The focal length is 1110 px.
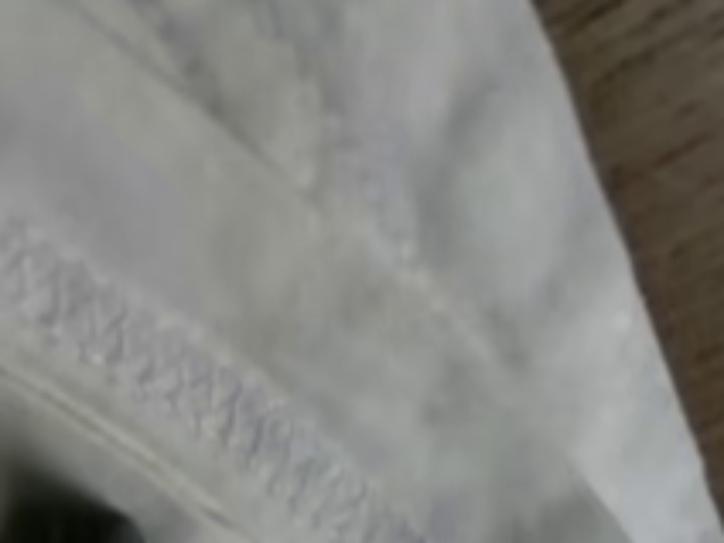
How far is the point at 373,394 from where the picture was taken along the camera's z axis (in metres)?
0.088

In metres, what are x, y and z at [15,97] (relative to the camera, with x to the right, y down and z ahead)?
(-0.021, -0.011, 0.066)

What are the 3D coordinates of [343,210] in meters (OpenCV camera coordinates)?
(-0.001, -0.004, 0.077)

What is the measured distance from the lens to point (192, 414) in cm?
8.4

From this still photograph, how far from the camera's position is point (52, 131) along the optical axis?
68mm

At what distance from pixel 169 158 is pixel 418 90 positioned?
0.016 meters

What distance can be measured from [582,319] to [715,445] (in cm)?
2.1

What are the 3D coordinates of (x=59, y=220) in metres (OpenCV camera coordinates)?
(-0.020, -0.003, 0.071)

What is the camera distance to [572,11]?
0.071 meters

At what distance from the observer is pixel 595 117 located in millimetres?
77

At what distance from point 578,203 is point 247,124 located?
2.4cm

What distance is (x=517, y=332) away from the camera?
8.8cm

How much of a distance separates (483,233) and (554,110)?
1.0 centimetres

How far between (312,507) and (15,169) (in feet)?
0.129

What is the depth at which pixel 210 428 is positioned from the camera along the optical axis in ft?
0.279

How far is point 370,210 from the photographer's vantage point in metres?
0.077

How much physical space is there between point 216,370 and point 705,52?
3.8 cm

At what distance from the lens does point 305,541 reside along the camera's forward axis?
0.095 m
